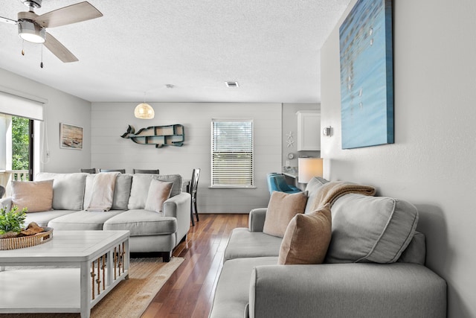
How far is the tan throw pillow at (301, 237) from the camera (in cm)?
142.0
